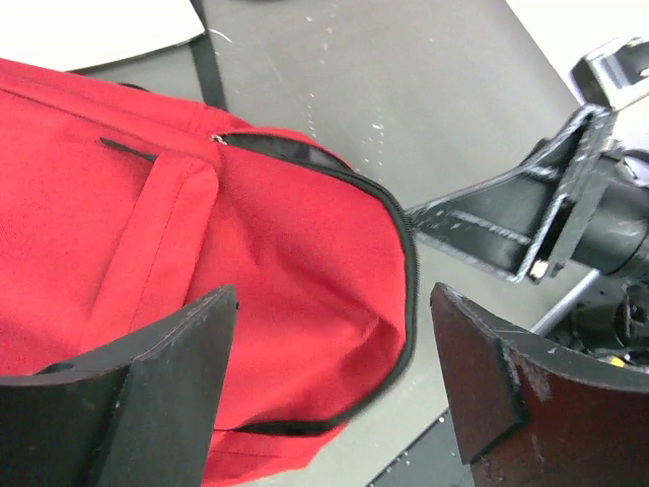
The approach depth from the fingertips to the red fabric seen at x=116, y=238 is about 12 cm.
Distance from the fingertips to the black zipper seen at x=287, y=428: 23 cm.
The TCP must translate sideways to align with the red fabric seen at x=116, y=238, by 17 cm to the left.
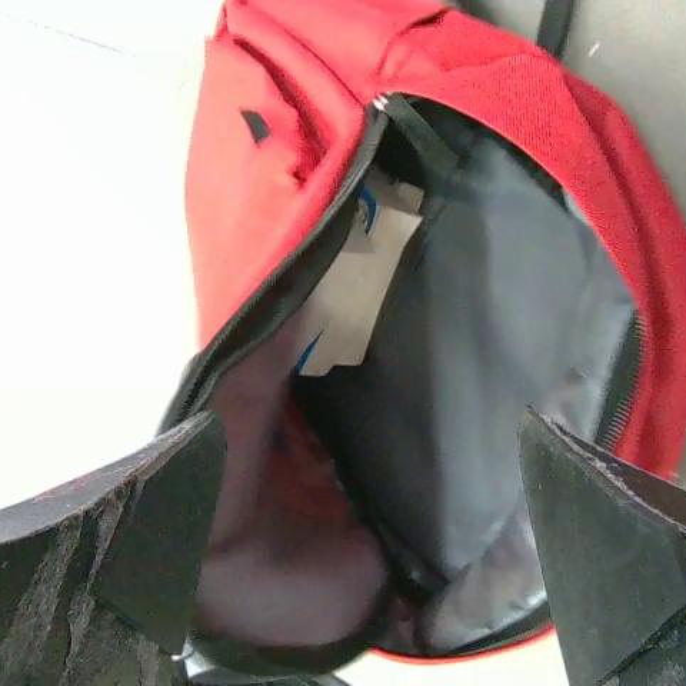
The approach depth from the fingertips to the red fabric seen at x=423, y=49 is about 19 cm.
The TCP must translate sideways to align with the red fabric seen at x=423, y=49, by 2 cm to the right.
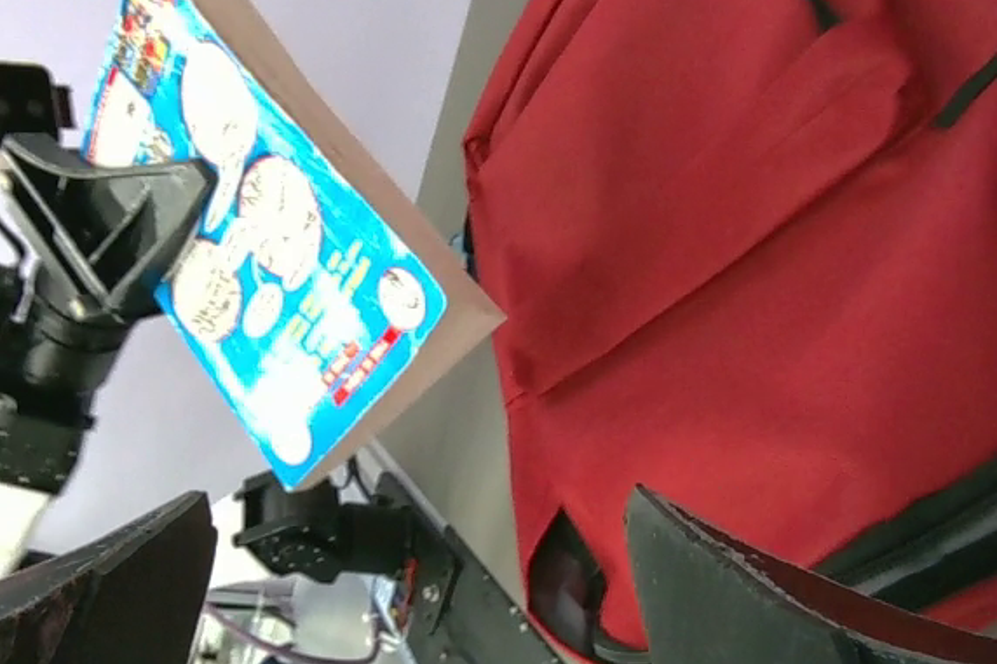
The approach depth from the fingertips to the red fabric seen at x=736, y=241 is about 16 cm.
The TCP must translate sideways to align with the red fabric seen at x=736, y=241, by 13 cm to the right.
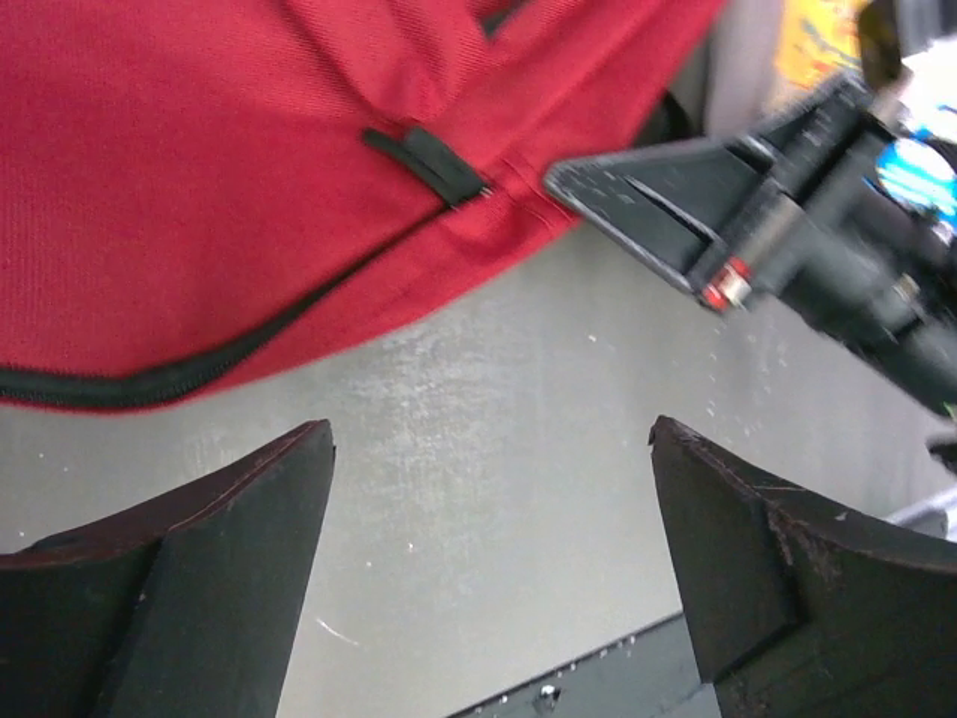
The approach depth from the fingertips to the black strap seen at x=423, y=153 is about 13 cm.
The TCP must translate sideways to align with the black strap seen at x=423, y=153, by 3 cm to the left.
